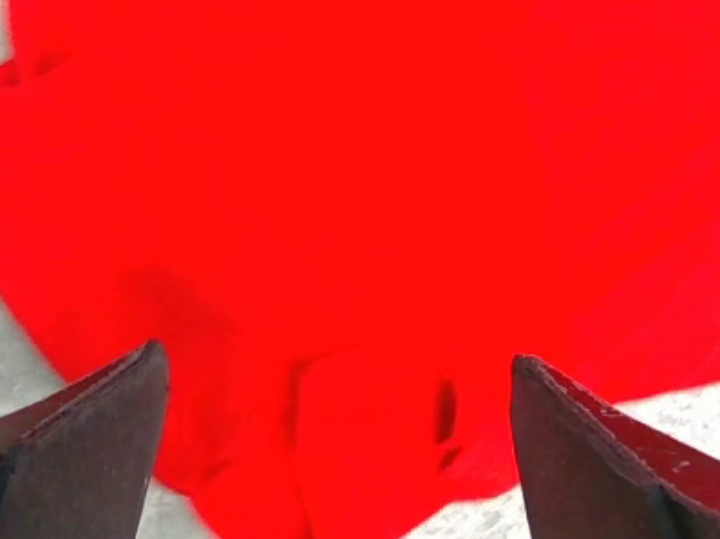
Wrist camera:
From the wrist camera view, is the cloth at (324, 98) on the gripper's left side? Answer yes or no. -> Yes
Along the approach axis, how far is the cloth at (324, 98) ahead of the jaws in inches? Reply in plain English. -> The gripper's remaining advance to be level with the cloth at (324, 98) is 5.8 in.
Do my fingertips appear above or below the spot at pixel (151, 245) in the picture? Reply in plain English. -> The fingertips appear below the spot at pixel (151, 245) in the picture.
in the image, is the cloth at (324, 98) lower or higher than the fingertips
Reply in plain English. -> The cloth at (324, 98) is higher in the image.
